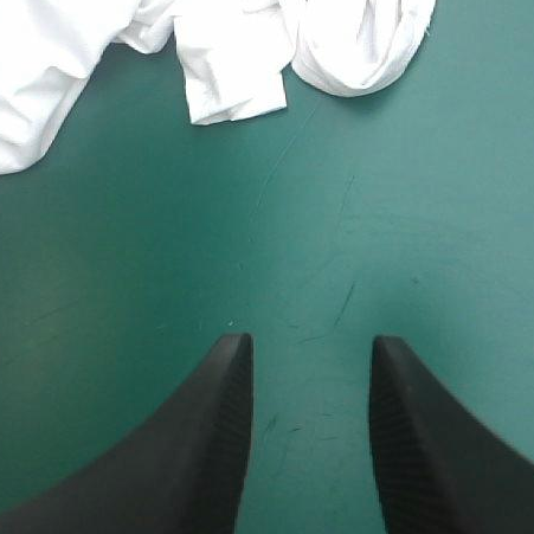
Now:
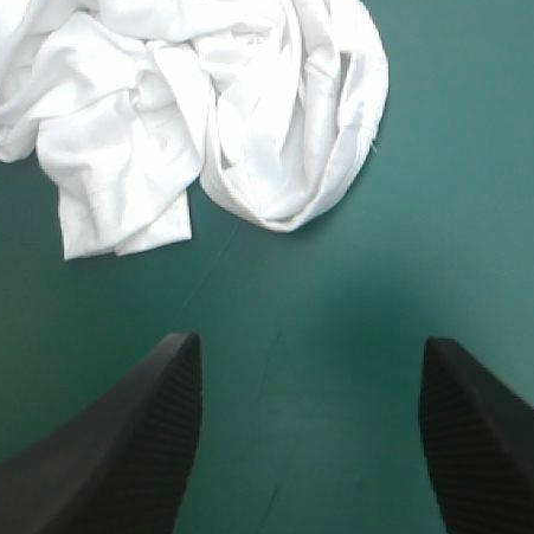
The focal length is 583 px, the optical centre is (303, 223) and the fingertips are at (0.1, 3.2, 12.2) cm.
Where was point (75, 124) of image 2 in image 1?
[201, 19]
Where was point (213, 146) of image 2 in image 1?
[304, 33]
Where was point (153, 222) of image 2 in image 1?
[257, 94]
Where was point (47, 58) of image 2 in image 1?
out of view
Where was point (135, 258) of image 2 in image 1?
[243, 123]
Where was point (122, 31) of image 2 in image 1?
out of view
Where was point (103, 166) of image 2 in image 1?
[221, 50]
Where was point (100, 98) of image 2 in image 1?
[219, 0]
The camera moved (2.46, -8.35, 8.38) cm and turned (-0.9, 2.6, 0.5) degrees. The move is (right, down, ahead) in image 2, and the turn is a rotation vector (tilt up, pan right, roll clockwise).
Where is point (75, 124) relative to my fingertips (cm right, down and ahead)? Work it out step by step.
Same point in image 1: (201, 19)
Lens distortion: small
With the camera's turn undone = (201, 19) rotated by (0.9, -2.6, -0.5) degrees = (171, 8)
Disparity in y = 8 - 124 = -116 px
Pixels from centre = 8 - 223 = -215 px
Depth = (focal length * move down - pixels from centre * move ahead) / disparity = (583 * (-8.35) - (-215) * 8.38) / (-116) = (-4868.05 - (-1801.7)) / (-116) = -3066.35 / (-116) = 26.4 cm
Right of the camera = (x - centre x) * depth / focal length = (75 - 303) * 26.4 / 583 = -10.3 cm
Down from the camera = (y - centre y) * depth / focal length = (124 - 223) * 26.4 / 583 = -4.5 cm
Offset = (right, down, depth) - fingertips = (-10.3, -4.5, 26.4) - (0.1, 3.2, 12.2) = (-10.4, -7.7, 14.2) cm
Between the fingers? no
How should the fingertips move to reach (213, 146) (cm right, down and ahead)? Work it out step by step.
Same point in image 1: (304, 33)
Lens distortion: small
With the camera's turn undone = (304, 33) rotated by (0.9, -2.6, -0.5) degrees = (276, 23)
Disparity in y = 23 - 146 = -123 px
Pixels from centre = 23 - 223 = -200 px
Depth = (focal length * move down - pixels from centre * move ahead) / disparity = (583 * (-8.35) - (-200) * 8.38) / (-123) = (-4868.05 - (-1676)) / (-123) = -3192.05 / (-123) = 26.0 cm
Right of the camera = (x - centre x) * depth / focal length = (213 - 303) * 26.0 / 583 = -4.0 cm
Down from the camera = (y - centre y) * depth / focal length = (146 - 223) * 26.0 / 583 = -3.4 cm
Offset = (right, down, depth) - fingertips = (-4.0, -3.4, 26.0) - (0.1, 3.2, 12.2) = (-4.1, -6.6, 13.8) cm
Between the fingers? no
